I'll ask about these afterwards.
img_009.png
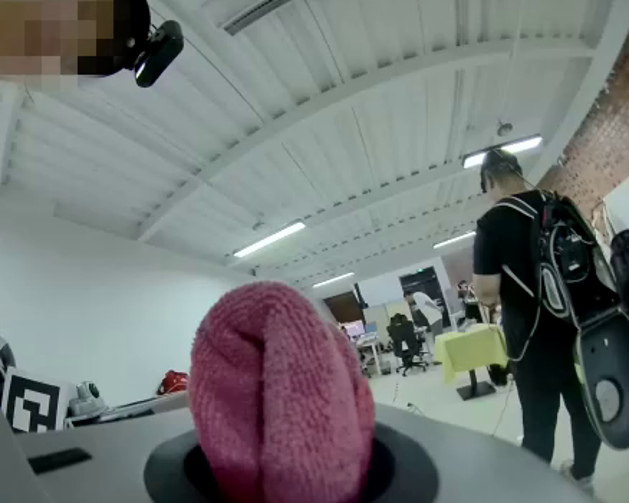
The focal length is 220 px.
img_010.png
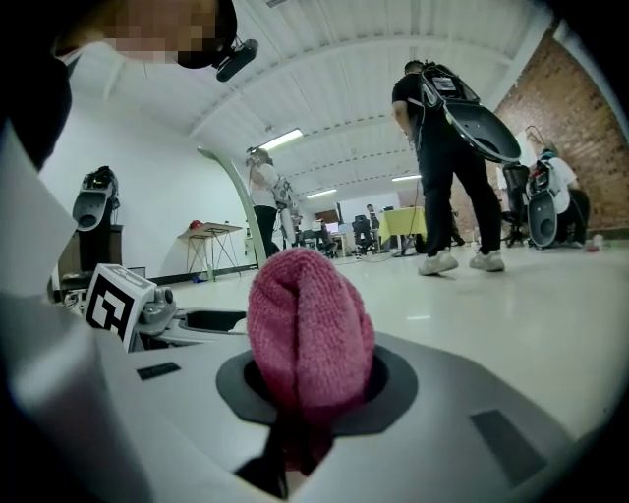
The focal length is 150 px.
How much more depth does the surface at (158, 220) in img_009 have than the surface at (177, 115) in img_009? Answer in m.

0.76 metres

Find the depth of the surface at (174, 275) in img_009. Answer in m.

2.73 metres

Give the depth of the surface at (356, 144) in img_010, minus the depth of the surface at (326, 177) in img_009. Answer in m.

0.55 metres

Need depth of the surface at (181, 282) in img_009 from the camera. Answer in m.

2.79 metres

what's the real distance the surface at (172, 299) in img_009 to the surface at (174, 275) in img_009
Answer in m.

0.38 metres

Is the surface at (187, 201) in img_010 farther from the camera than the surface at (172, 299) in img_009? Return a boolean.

False

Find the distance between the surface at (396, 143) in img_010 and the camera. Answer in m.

3.15 metres

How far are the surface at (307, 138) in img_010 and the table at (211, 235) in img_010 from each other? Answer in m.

2.84 metres

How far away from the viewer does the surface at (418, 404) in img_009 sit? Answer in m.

2.07 metres

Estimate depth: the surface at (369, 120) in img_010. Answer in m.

2.41 metres

